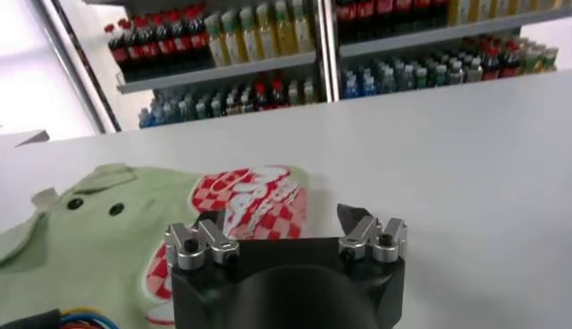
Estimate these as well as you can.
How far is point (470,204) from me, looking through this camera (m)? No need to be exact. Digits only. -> 0.25
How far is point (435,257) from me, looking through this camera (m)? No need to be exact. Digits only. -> 0.21
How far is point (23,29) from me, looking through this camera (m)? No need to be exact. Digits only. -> 1.84
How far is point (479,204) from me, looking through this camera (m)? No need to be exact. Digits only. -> 0.25
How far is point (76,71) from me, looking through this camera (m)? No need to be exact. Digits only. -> 1.98
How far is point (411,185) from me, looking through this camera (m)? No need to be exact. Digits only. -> 0.29
